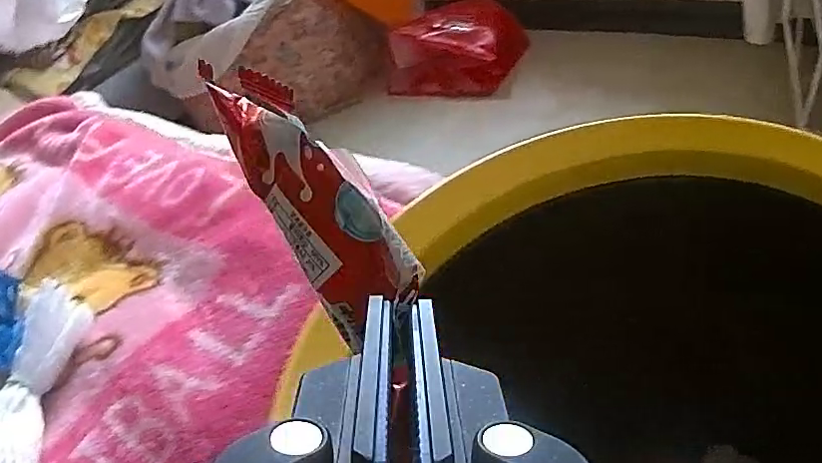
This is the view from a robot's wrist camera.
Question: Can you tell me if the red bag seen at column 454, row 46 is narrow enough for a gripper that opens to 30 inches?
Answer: yes

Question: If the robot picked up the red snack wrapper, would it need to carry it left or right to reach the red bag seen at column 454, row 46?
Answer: right

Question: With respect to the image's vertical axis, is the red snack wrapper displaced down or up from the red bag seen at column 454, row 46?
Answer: down

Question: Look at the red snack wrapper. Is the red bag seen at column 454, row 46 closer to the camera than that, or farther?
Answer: farther

